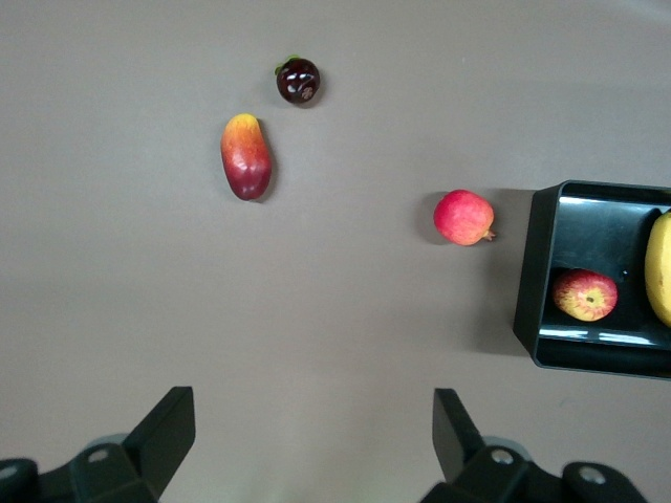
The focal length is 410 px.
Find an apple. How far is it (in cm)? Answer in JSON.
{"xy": [585, 297], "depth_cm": 54.2}
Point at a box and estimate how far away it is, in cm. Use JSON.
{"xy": [534, 275], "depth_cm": 56.0}
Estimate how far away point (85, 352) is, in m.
0.682
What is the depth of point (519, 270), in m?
0.614
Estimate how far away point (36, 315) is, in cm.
67.8
